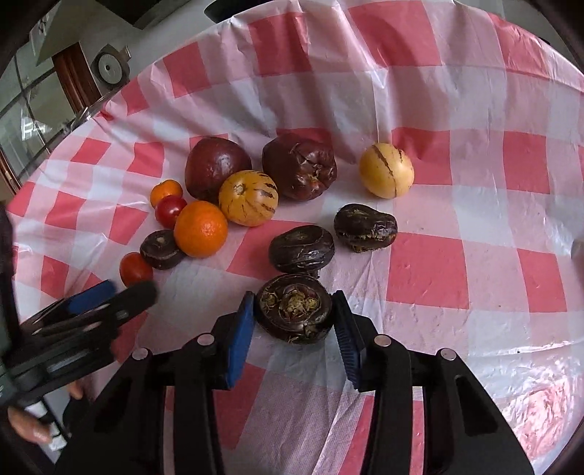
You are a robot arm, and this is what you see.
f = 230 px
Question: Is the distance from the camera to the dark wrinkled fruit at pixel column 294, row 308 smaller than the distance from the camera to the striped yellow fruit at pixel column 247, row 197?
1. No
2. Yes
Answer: 2. Yes

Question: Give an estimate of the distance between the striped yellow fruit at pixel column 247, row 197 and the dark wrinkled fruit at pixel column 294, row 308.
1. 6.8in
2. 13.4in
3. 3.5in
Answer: 3. 3.5in

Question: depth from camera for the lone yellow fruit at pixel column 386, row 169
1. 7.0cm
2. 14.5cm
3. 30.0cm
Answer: 2. 14.5cm

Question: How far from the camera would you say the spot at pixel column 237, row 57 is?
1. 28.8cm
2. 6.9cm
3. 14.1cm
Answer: 3. 14.1cm

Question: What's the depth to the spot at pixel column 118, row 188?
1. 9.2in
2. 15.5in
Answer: 1. 9.2in

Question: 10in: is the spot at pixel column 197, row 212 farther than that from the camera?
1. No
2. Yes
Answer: 1. No

